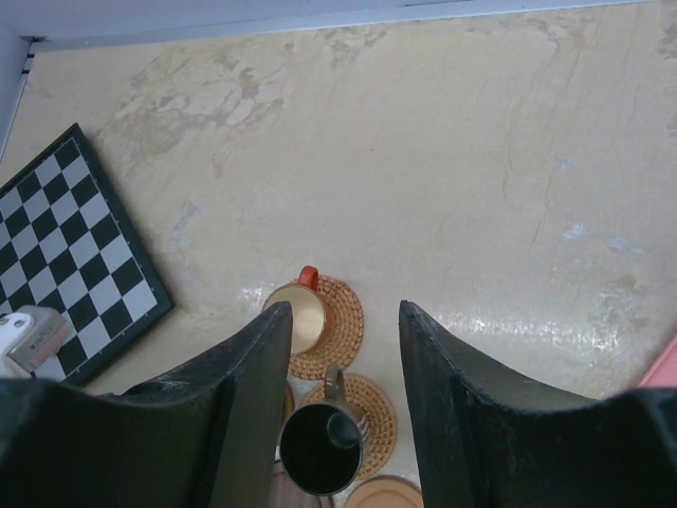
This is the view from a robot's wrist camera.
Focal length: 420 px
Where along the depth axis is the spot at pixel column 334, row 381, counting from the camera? About 13.1 inches.
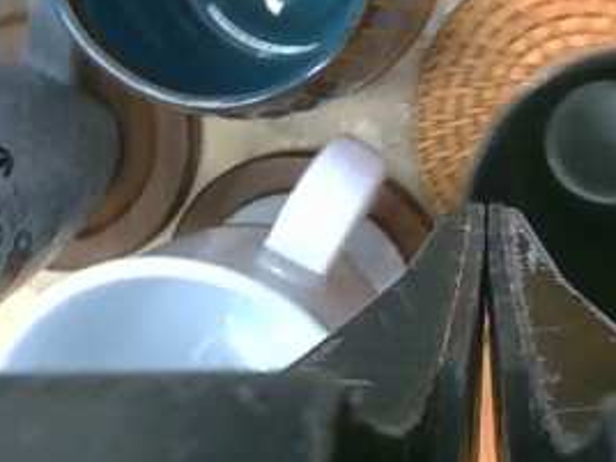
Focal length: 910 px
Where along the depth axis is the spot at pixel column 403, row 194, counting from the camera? About 10.4 inches.
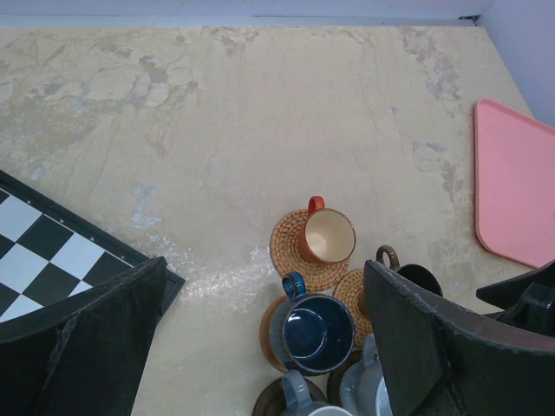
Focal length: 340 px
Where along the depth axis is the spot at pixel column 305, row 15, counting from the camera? About 23.0 inches.
